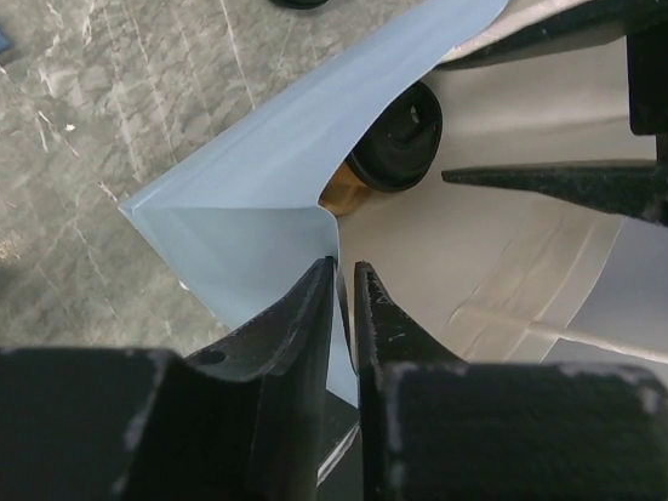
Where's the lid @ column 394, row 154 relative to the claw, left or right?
Right
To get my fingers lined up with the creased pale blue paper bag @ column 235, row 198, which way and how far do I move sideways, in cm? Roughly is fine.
3 cm left
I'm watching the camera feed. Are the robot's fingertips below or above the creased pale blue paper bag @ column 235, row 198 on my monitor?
Below
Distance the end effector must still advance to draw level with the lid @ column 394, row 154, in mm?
Approximately 146 mm
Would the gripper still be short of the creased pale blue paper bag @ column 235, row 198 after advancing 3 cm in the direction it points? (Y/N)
N
